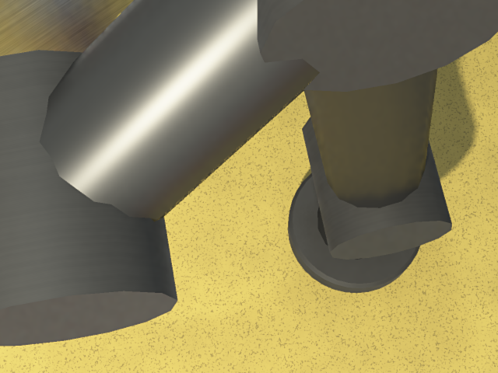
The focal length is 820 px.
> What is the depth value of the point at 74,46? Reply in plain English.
The point at 74,46 lies at roughly 0.773 metres from the camera.
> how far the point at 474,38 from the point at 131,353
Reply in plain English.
Going straight from the point at 474,38 to the point at 131,353 covers 0.598 metres.
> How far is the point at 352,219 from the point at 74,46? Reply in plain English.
distance from the point at 352,219 to the point at 74,46 is roughly 0.312 metres
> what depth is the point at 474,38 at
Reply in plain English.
The distance from the camera to the point at 474,38 is 0.360 metres.
